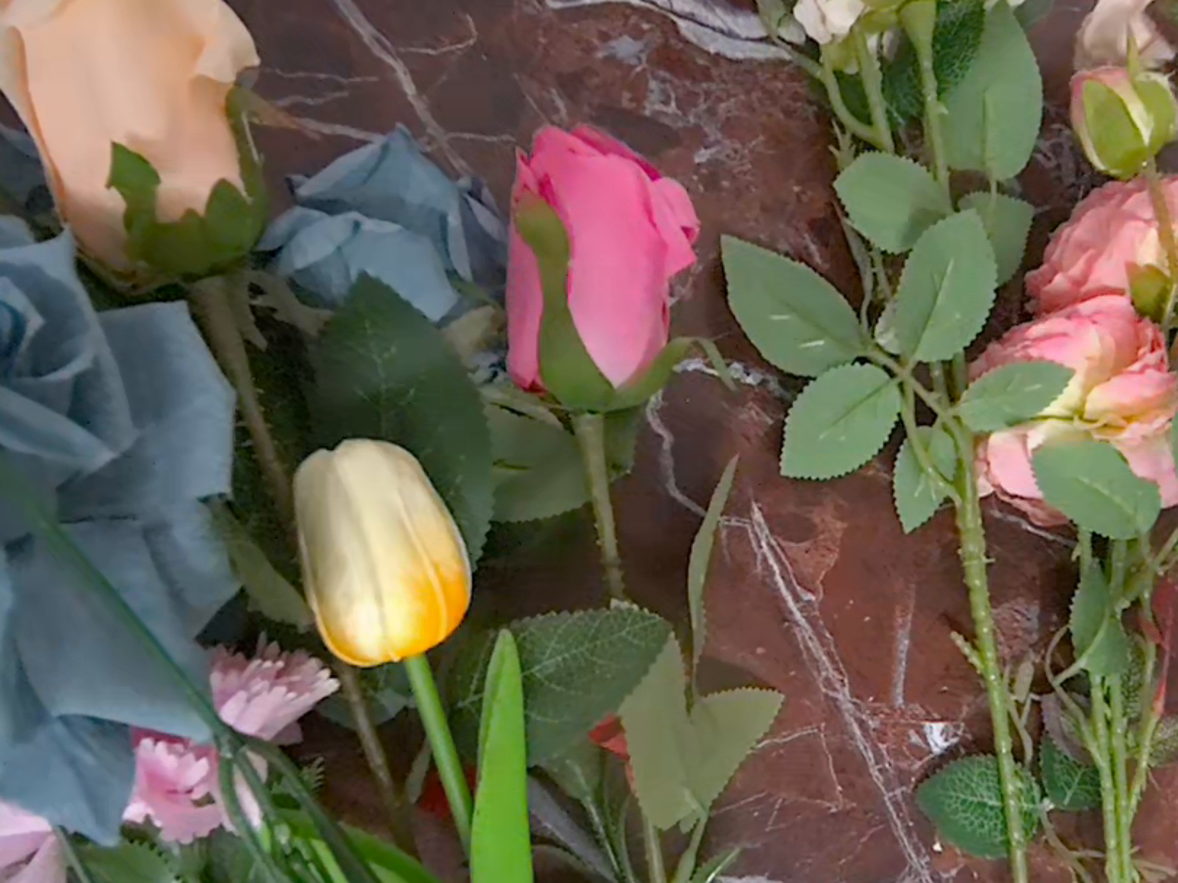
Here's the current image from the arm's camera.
Q1. Is the yellow tulip located at (378, 540)'s width bigger than 6.6 centimeters? (yes/no)
A1. no

